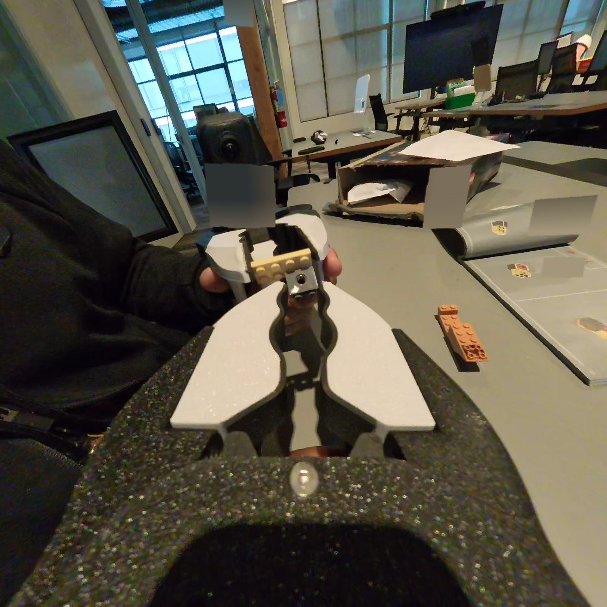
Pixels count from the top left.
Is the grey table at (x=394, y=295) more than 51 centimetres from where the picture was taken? No.
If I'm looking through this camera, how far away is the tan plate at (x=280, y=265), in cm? About 13.6 centimetres from the camera.
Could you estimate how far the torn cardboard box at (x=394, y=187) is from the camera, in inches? About 20.7 inches.
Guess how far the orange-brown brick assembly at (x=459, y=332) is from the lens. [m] Maybe 0.217 metres.
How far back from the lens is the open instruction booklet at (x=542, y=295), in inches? I'd say 10.1 inches.
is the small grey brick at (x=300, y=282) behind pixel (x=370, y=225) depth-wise No.
